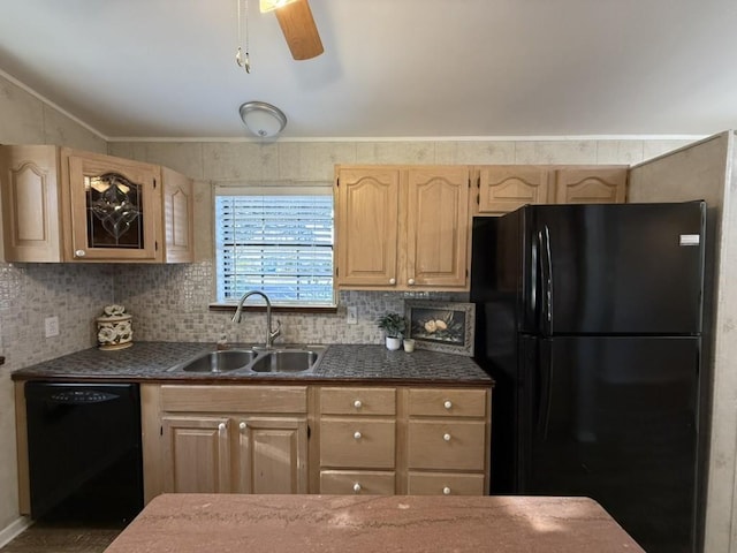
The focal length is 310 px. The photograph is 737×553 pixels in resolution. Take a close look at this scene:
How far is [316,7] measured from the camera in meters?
1.26

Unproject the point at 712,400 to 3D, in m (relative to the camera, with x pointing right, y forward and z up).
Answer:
(1.54, 1.37, -0.56)

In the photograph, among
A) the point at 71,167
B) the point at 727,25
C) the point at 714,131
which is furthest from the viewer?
the point at 714,131

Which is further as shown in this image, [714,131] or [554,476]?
[714,131]

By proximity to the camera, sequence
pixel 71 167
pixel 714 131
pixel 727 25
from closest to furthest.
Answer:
pixel 727 25 < pixel 71 167 < pixel 714 131

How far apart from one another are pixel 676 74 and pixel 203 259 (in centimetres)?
300

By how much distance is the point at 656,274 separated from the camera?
4.30 feet

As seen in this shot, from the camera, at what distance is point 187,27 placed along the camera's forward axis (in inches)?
53.3

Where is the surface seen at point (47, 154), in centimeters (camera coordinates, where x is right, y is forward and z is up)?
(-167, 159, 63)

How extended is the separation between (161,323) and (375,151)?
6.58 feet

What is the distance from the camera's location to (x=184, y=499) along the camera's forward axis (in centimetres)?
75

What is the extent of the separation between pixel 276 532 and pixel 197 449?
1.27 metres

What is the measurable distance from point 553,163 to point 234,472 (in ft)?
9.04

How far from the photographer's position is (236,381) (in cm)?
162

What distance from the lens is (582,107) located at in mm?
1812

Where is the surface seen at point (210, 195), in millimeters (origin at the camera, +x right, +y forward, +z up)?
(-1155, 2229, 592)

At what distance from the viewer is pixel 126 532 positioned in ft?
2.12

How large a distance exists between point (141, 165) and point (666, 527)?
3.27 metres

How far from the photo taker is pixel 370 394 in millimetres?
1609

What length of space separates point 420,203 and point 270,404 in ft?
4.68

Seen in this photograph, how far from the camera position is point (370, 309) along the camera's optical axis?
7.29ft

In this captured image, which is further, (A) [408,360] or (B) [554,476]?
(A) [408,360]

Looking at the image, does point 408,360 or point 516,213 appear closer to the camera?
point 516,213
